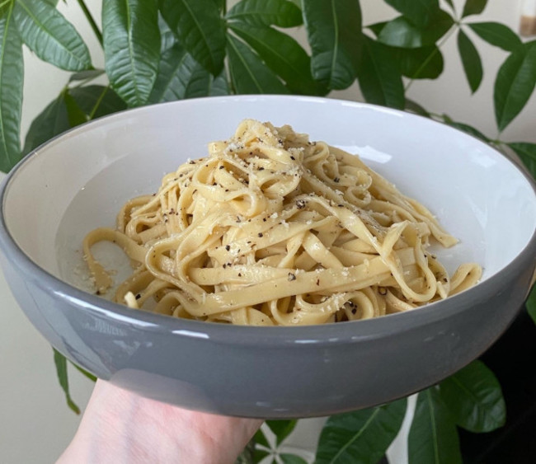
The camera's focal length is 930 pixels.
If I drew a straight line from pixel (351, 251) to pixel (214, 118), how long would it be (mm)? -> 117 mm
If I drew a straight line from the green plant leaf located at (281, 57) to the pasta located at (278, 238), how long would it be (mm)? -> 146 mm
If I drew a straight line from pixel (146, 354) to pixel (382, 53), how long would it be (mm)? -> 321 mm
how much behind the pasta located at (278, 238) is the green plant leaf located at (281, 57)
Measure in mm. -> 102 mm
How much larger is the depth of pixel (382, 53) than that of pixel (214, 118) (mm)? -> 81 mm
